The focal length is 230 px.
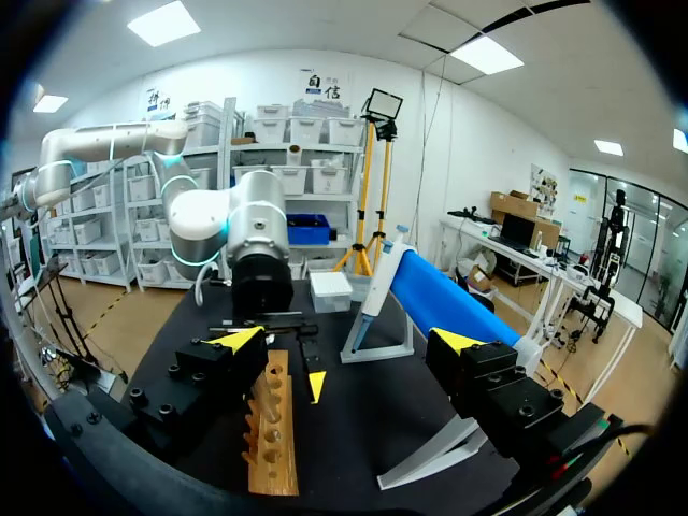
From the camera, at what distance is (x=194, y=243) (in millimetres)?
294

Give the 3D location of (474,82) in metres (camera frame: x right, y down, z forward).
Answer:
(1.611, -2.156, 1.958)

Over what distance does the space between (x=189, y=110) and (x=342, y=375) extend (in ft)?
7.168

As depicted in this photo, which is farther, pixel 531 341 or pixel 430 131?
pixel 430 131

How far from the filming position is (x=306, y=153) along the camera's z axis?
1.939 meters

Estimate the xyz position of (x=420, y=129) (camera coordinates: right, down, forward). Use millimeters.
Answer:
(854, -1434, 2315)

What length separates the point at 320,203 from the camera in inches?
94.13

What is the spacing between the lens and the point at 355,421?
0.985ft

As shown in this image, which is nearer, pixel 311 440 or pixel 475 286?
pixel 311 440

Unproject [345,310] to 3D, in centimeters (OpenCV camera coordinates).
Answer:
(-0.8, 16.9, 63.4)

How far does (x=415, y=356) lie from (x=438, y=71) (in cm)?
302.7

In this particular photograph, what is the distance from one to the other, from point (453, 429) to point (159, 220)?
234.7 cm

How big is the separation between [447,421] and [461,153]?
119.52 inches

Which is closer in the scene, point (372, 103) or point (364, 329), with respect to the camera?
point (364, 329)

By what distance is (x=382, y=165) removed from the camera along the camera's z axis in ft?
7.624

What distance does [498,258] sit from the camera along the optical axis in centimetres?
280.8

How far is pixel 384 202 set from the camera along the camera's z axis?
206.3 cm

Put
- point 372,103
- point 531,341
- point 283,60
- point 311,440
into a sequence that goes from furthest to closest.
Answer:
1. point 283,60
2. point 372,103
3. point 311,440
4. point 531,341

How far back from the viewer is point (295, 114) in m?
1.979

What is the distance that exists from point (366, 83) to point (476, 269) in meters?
2.300

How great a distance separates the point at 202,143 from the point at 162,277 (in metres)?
1.366

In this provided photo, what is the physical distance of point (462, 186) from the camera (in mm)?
2672

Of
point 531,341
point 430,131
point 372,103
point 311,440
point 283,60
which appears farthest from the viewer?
point 430,131
